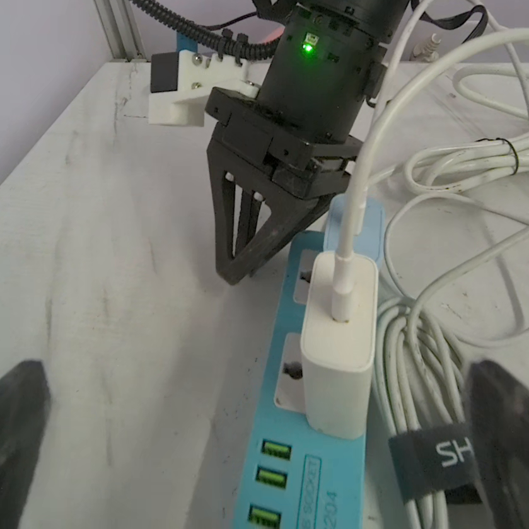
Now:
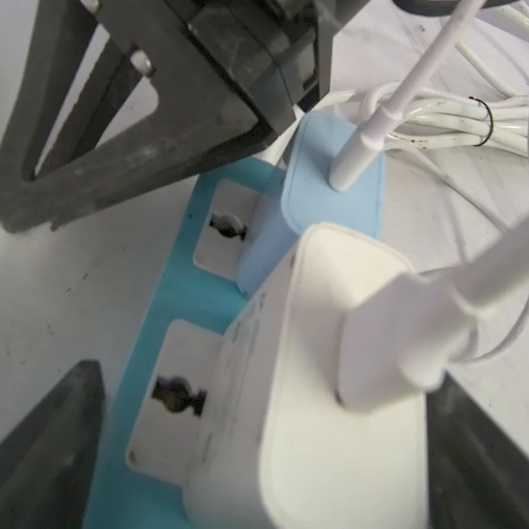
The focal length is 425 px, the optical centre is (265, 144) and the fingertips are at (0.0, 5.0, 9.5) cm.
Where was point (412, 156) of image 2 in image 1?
[451, 199]
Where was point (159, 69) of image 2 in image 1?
[266, 197]
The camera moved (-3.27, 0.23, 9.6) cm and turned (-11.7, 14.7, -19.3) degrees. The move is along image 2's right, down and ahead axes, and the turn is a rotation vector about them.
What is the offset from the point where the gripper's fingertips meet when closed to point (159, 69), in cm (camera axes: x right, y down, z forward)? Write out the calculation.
Match in image 1: (266, 197)
Lens distortion: small, but non-square pixels can throw off triangulation
Estimated depth ≈ 10.8 cm
Right of the camera = (x - centre x) * depth / focal length = (159 - 265) * 10.8 / 425 = -2.7 cm
Down from the camera = (y - centre y) * depth / focal length = (69 - 144) * 10.8 / 425 = -1.9 cm
Offset = (right, down, depth) - fingertips = (-2.7, -1.9, 10.8) - (0.0, 5.0, 9.5) = (-2.7, -6.9, 1.3) cm
Between the fingers? no
